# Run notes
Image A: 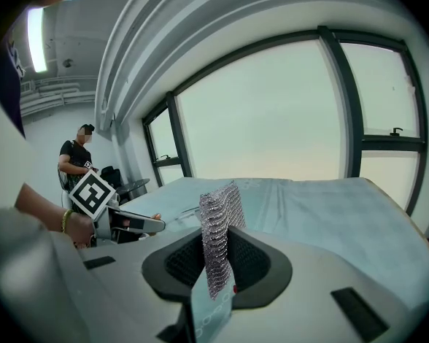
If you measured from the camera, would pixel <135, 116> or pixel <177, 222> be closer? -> pixel <177, 222>
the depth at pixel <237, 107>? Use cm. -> 88.0
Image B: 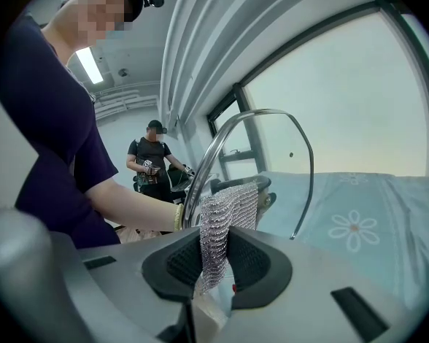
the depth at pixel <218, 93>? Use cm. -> 130.5
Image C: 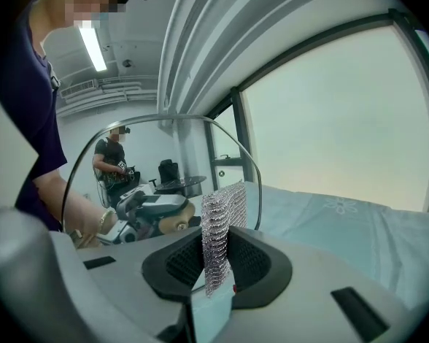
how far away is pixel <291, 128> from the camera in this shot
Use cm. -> 76.4
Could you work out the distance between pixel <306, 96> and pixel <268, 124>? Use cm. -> 42.5
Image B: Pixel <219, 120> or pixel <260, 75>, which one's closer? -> pixel <260, 75>
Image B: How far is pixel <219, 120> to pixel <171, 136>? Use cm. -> 145.4
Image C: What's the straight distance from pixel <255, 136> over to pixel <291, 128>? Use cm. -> 42.8
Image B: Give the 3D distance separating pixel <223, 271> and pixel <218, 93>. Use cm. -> 167.2
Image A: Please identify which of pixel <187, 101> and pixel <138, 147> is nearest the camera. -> pixel <187, 101>
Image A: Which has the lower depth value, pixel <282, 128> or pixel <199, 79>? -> pixel <282, 128>
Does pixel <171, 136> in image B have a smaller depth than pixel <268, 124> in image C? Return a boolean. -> False
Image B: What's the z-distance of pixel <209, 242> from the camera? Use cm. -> 8.1
